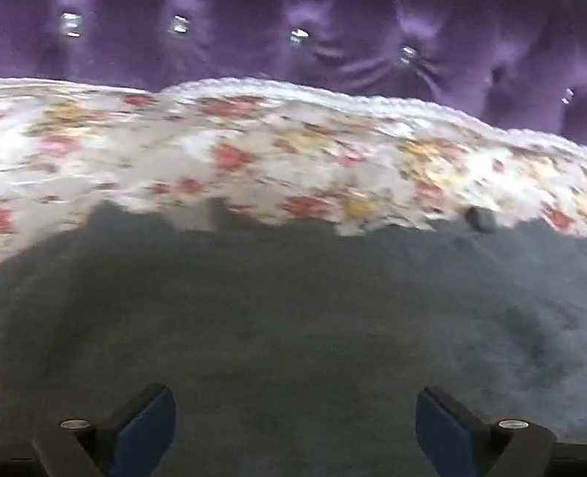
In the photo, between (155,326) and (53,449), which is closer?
(53,449)

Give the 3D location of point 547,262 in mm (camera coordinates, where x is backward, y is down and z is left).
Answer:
(-309, 13, -154)

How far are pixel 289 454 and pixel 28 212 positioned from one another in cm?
18.5

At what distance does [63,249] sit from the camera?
0.782 ft

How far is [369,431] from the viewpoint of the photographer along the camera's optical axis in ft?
0.648

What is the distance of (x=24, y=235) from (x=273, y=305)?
13.0 cm

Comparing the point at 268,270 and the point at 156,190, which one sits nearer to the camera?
the point at 268,270

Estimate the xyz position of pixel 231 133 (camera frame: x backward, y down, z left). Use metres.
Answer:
(-0.343, -0.067, 0.039)

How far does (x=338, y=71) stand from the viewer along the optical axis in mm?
438

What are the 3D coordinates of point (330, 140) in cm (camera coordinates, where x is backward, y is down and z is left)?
(-36.9, -6.7, -2.5)

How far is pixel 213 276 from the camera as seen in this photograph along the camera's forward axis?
0.248 m

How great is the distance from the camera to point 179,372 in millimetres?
202

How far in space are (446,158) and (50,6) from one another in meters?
0.327

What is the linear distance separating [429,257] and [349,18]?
0.753 ft

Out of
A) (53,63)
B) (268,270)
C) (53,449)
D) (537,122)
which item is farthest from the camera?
(537,122)

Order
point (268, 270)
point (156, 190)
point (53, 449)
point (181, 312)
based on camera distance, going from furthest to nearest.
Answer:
point (156, 190)
point (268, 270)
point (181, 312)
point (53, 449)

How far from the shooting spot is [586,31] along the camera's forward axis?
45.1 cm

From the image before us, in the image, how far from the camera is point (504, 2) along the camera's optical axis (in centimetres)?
43.0

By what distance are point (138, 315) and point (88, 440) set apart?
126 mm

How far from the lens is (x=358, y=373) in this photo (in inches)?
8.63

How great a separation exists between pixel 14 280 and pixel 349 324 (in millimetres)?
150

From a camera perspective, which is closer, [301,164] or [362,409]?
[362,409]

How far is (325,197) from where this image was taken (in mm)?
328
